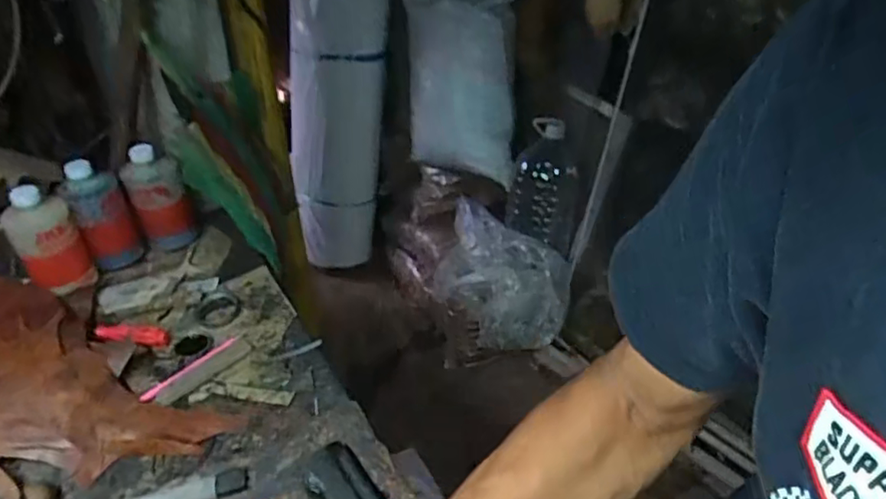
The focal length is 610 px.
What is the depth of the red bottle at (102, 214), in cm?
84.9
